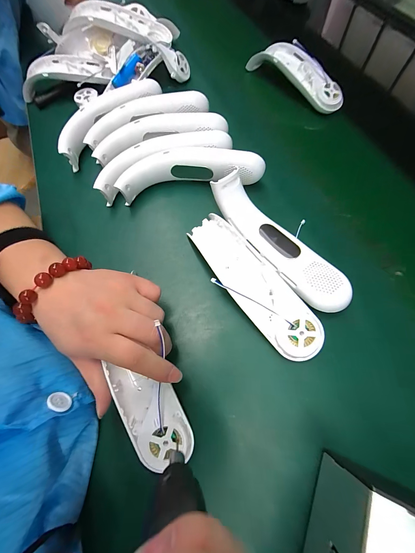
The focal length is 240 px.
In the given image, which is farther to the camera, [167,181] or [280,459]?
[167,181]

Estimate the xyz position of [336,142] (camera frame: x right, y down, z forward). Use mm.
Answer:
(209, -218, 379)

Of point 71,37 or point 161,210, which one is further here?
point 71,37

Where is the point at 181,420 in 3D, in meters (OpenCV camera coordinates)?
(-0.024, 0.130, 0.227)

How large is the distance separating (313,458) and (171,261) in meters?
0.247

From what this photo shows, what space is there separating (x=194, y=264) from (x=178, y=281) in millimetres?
30

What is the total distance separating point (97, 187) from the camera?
307mm

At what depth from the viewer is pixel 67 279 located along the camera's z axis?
0.743 ft

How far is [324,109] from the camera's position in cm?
38.2

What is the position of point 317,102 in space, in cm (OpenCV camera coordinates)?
(17.9, -28.4, 37.4)

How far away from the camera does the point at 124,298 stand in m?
0.219

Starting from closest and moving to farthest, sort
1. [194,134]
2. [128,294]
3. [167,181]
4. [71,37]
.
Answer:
[128,294] < [194,134] < [167,181] < [71,37]

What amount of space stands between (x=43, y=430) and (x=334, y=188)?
426 mm

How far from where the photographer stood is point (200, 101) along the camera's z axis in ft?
1.152

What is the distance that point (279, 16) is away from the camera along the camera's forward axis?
1.969ft

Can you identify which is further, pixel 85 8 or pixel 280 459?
pixel 85 8

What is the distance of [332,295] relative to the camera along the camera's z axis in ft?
0.827

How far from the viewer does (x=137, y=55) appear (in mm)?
385

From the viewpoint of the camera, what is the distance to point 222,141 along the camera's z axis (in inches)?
12.51

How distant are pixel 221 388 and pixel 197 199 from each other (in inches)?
9.44

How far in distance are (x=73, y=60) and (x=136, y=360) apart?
1.773ft

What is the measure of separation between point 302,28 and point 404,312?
31.65 inches

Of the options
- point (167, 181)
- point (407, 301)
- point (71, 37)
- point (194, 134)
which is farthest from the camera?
point (71, 37)
